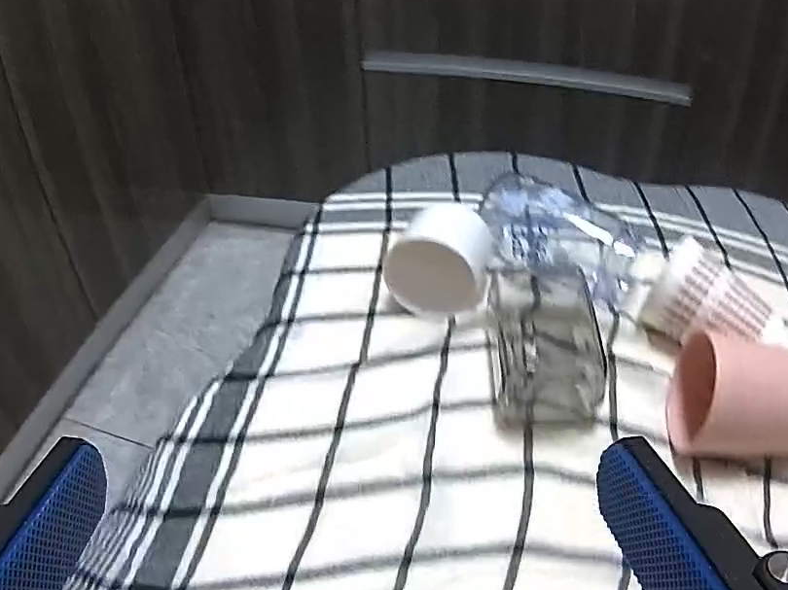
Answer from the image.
From this photo, how wide is the white cup at pixel (436, 264)? (in inches)
around 2.6in
What is the distance between the camera and the white cup at pixel (436, 264)? (in inches)
around 15.6in
What depth would a depth sensor at the camera report for the pink cup at pixel (744, 400)? (in inches)
around 10.7in
